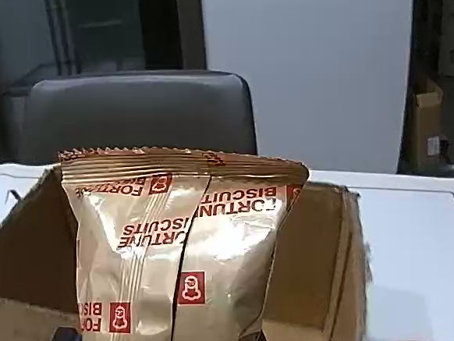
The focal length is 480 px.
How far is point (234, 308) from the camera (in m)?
0.099
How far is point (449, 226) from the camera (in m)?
0.496
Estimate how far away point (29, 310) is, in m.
0.249
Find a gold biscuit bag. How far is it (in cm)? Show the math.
Location: (174, 227)
Edges: (77, 252), (264, 300)
Apparent size = sqrt((264 - 77)^2 + (300 - 252)^2) = 193 px
Physical size: about 4.6 cm
Distance from the camera = focal length * physical size / apparent size = 480 * 4.6 / 193 = 11.4 cm
